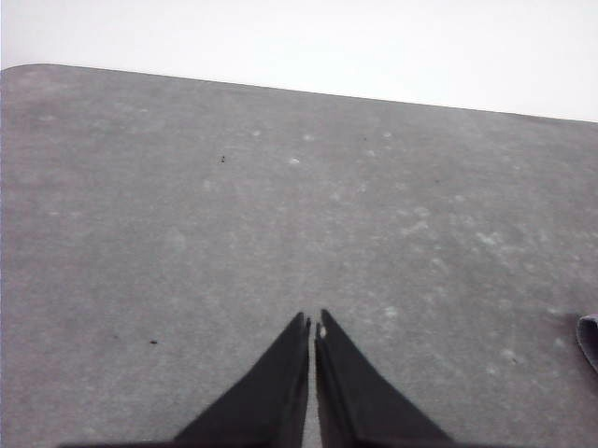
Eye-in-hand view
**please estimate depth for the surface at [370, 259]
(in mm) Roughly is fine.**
I'd estimate 344mm.

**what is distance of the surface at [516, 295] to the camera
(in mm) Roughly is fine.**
Maybe 327mm.

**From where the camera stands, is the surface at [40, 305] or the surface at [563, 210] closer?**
Going with the surface at [40, 305].

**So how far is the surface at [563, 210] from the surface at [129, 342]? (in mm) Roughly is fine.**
I get 435mm.

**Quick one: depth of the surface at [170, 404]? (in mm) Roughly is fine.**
220mm.

